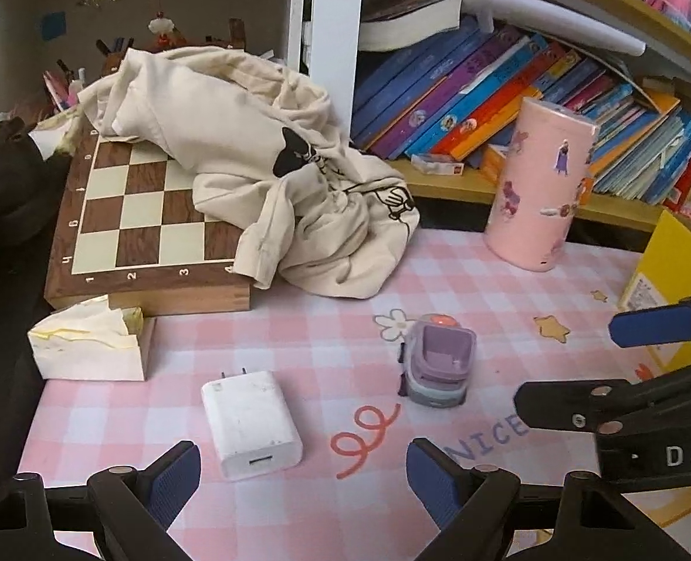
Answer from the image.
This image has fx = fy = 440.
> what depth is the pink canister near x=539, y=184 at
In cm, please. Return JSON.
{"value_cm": 38.2}
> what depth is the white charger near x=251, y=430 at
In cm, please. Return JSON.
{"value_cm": 20.8}
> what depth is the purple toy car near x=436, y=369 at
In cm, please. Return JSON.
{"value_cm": 24.7}
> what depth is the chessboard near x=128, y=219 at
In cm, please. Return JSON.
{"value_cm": 28.7}
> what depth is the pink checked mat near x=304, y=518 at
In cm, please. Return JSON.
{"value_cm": 19.7}
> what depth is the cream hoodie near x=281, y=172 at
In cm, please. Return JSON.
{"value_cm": 30.9}
